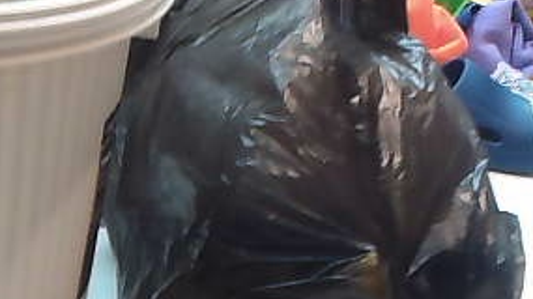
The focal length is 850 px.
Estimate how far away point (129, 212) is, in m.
0.505
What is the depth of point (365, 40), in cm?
52.5
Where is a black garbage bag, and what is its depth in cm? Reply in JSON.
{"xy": [318, 249], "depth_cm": 41.4}
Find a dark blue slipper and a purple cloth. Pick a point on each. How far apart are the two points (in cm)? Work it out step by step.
Dark blue slipper: pixel (526, 146), depth ≈ 84.0 cm
Purple cloth: pixel (502, 34), depth ≈ 104.6 cm
Difference in the image plane ≈ 14.5 cm
Depth difference = 104.6 − 84.0 = 20.6 cm
Total distance = √(difference in the image plane² + depth difference²) = √(14.5² + 20.6²) = 25.2 cm
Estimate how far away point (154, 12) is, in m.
0.321
